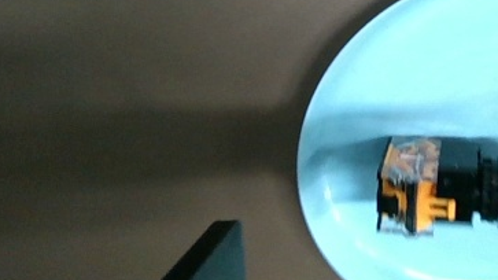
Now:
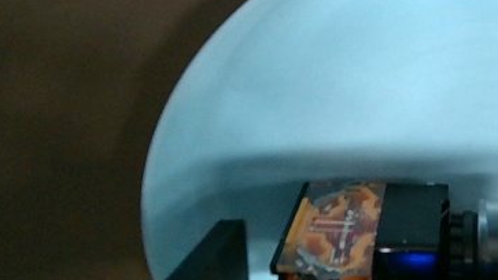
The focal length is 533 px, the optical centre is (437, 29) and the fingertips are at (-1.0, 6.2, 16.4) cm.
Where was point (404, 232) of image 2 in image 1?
[455, 161]
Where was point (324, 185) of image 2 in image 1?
[401, 139]
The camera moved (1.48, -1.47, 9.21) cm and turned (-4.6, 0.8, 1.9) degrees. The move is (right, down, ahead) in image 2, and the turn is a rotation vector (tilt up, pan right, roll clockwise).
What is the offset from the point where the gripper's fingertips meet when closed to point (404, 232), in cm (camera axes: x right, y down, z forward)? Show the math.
Same point in image 1: (455, 161)
Lens distortion: small
Without the rotation = (455, 161) rotated by (4.6, -0.8, -1.9) degrees = (451, 116)
Shift in y = 116 - 232 = -116 px
Pixels from centre = 116 - 29 = 87 px
Depth = (focal length * move down - pixels from centre * move ahead) / shift = (533 * (-1.47) - 87 * 9.21) / (-116) = (-783.51 - 801.27) / (-116) = -1584.78 / (-116) = 13.7 cm
Right of the camera = (x - centre x) * depth / focal length = (404 - 437) * 13.7 / 533 = -0.8 cm
Down from the camera = (y - centre y) * depth / focal length = (232 - 29) * 13.7 / 533 = 5.2 cm
Offset = (right, down, depth) - fingertips = (-0.8, 5.2, 13.7) - (-1.0, 6.2, 16.4) = (0.2, -1.0, -2.7) cm
Between the fingers? maybe
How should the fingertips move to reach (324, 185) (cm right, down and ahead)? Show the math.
Same point in image 1: (401, 139)
Lens distortion: small
Without the rotation = (401, 139) rotated by (4.6, -0.8, -1.9) degrees = (397, 96)
Shift in y = 96 - 185 = -89 px
Pixels from centre = 96 - 29 = 67 px
Depth = (focal length * move down - pixels from centre * move ahead) / shift = (533 * (-1.47) - 67 * 9.21) / (-89) = (-783.51 - 617.07) / (-89) = -1400.58 / (-89) = 15.7 cm
Right of the camera = (x - centre x) * depth / focal length = (324 - 437) * 15.7 / 533 = -3.3 cm
Down from the camera = (y - centre y) * depth / focal length = (185 - 29) * 15.7 / 533 = 4.6 cm
Offset = (right, down, depth) - fingertips = (-3.3, 4.6, 15.7) - (-1.0, 6.2, 16.4) = (-2.3, -1.6, -0.7) cm
Between the fingers? maybe
